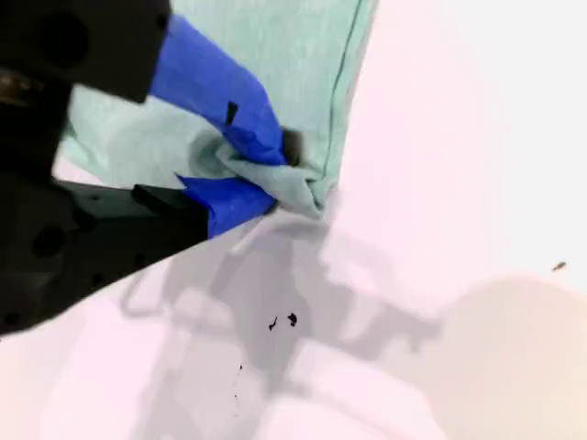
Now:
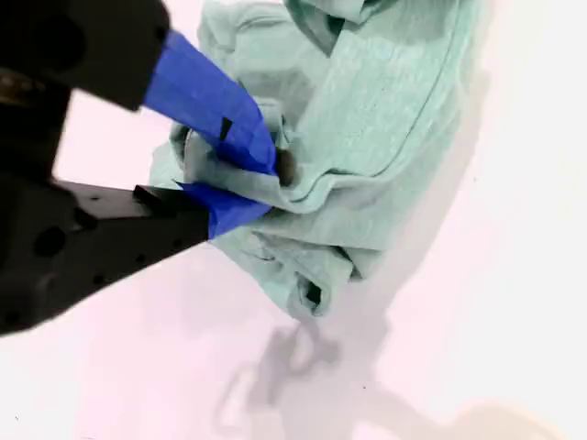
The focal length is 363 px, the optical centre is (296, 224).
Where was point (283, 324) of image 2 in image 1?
hidden
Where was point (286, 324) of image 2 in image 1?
hidden
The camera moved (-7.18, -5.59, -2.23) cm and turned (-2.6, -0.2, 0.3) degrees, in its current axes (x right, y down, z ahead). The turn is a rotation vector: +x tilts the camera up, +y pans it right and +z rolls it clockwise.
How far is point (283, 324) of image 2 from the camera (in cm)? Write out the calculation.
Same point in image 1: hidden, so can't triangulate
Depth by eye ≈ 17.9 cm
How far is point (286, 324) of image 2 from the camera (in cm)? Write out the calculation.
Same point in image 1: hidden, so can't triangulate
Depth by eye ≈ 17.8 cm
